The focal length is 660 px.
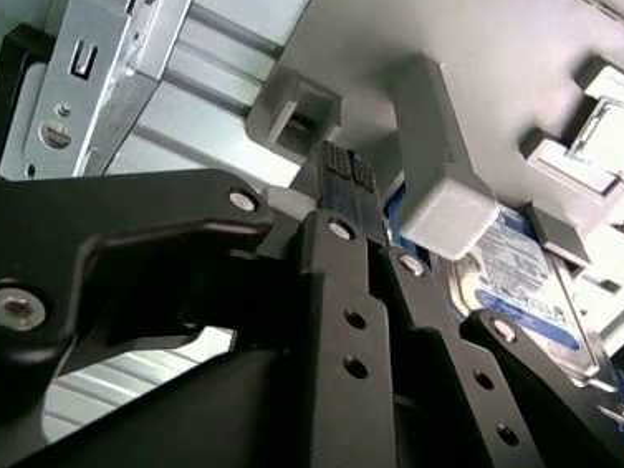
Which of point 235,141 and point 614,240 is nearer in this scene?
point 235,141

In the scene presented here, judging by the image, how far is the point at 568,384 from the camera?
113 mm

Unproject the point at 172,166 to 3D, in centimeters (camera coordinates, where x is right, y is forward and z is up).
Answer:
(-8.4, 39.5, 4.1)

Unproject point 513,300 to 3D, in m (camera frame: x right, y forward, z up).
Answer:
(0.093, 0.305, -0.031)

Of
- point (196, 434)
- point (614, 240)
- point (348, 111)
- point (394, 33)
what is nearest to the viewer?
point (196, 434)

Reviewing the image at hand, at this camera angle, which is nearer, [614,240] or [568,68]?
[568,68]

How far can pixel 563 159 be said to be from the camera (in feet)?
1.20

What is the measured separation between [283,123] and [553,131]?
15.3cm

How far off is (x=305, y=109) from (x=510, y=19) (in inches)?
4.51

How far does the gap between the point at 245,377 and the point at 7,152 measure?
0.15m

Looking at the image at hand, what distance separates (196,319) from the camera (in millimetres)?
110

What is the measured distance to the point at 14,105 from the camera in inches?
7.53

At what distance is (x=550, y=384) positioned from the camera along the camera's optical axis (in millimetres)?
110

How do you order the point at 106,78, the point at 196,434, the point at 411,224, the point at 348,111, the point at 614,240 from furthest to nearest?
the point at 614,240
the point at 348,111
the point at 411,224
the point at 106,78
the point at 196,434

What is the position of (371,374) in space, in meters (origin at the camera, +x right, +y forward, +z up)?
(0.008, 0.086, -0.018)

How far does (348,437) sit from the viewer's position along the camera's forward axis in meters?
0.07

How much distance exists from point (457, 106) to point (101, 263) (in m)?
0.30

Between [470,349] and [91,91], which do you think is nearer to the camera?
[470,349]

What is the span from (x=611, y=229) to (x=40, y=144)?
344mm

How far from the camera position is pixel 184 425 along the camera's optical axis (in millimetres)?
74

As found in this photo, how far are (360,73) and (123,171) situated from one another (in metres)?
0.16

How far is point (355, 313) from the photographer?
3.87 inches

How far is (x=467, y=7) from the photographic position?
1.088ft
